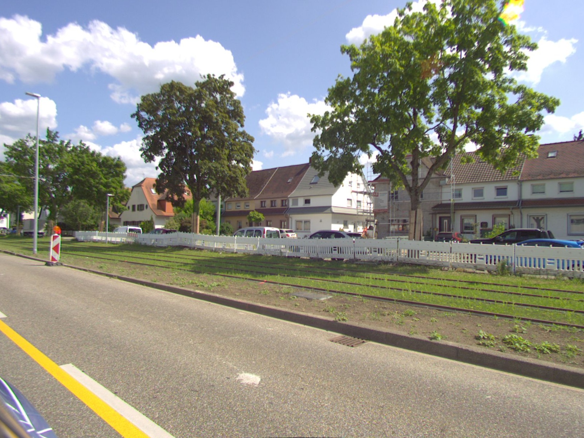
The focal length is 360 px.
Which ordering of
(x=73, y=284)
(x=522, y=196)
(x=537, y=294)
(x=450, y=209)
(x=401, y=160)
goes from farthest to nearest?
(x=450, y=209), (x=522, y=196), (x=401, y=160), (x=73, y=284), (x=537, y=294)

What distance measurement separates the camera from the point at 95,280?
1121 cm

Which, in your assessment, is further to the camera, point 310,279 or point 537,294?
point 310,279

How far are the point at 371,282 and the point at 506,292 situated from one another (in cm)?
359

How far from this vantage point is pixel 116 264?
53.3 ft

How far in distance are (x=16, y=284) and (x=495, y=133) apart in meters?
18.5

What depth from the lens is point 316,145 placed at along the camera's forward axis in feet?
61.9

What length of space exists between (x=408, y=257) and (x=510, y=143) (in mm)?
6397

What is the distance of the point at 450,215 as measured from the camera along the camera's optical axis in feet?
103

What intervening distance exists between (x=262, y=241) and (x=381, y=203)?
17.7 m

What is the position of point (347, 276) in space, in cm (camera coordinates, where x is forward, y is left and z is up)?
(1274, -196, -196)

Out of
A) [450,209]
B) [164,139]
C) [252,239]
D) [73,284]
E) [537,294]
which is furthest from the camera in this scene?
[450,209]

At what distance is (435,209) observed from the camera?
105ft

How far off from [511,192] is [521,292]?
893 inches

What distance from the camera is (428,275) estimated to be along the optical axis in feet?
41.7

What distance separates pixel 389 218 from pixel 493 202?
936cm

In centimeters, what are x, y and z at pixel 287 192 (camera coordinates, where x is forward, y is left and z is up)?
(4656, 54, 325)

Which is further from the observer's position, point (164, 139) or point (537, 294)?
point (164, 139)

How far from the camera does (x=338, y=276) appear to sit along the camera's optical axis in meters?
12.3

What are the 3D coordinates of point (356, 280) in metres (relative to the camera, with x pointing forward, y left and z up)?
(11.41, -2.03, -1.87)

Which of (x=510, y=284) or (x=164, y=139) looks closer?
(x=510, y=284)

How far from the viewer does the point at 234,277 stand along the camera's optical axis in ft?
39.5

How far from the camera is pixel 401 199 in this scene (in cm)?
3471
